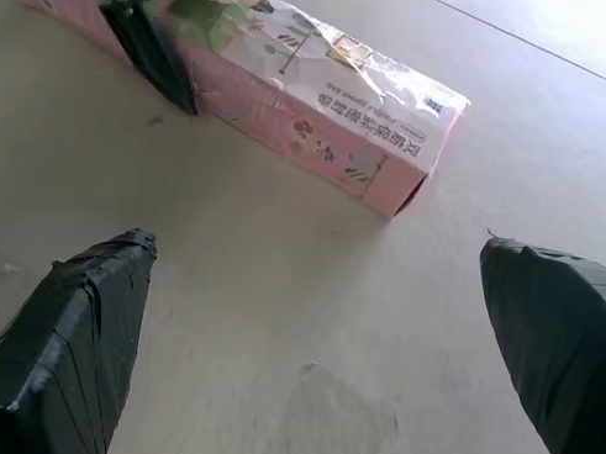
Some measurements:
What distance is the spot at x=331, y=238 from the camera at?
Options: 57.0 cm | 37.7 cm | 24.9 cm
24.9 cm
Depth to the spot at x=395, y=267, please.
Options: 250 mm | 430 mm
250 mm
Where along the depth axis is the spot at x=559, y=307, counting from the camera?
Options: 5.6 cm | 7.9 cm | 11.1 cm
7.9 cm
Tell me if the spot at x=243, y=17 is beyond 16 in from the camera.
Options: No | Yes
No
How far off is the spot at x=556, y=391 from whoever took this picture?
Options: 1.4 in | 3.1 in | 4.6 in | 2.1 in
3.1 in
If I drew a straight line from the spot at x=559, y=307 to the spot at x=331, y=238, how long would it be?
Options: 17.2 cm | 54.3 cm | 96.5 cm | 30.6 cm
17.2 cm
